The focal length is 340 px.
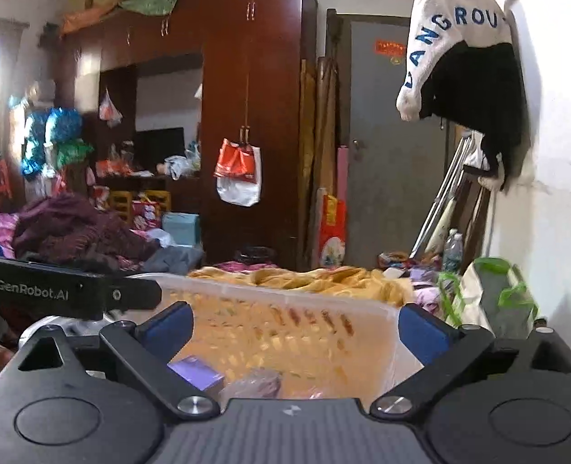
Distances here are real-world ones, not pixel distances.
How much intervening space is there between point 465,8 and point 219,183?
77.84 inches

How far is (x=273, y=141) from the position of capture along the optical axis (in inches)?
91.47

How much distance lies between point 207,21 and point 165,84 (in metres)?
0.91

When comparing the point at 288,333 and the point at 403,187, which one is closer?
the point at 288,333

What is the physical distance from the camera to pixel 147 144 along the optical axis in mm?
2894

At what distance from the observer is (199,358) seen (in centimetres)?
32.5

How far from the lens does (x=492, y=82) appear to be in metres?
0.93

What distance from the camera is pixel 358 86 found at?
93.31 inches

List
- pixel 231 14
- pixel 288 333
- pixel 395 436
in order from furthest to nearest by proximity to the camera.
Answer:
pixel 231 14 > pixel 288 333 > pixel 395 436

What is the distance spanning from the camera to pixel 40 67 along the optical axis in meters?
2.73

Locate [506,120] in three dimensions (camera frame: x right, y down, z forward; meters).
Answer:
(0.758, -0.379, 0.934)

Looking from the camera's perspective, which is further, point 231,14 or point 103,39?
point 103,39

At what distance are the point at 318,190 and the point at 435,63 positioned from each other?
1.67 metres

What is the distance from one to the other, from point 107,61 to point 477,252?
3.23 metres

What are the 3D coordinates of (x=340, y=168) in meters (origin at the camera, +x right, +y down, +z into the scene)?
(0.426, -0.495, 2.595)

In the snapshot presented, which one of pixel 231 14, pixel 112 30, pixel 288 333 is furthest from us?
pixel 112 30

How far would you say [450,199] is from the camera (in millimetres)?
1577

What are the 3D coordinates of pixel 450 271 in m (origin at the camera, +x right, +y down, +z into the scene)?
(0.737, 0.182, 1.382)

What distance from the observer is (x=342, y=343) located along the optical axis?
29.4cm

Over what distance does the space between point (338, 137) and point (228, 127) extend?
871 millimetres

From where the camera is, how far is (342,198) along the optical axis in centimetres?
259.5

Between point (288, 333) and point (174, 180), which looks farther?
point (174, 180)

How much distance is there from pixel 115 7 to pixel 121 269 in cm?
268.3
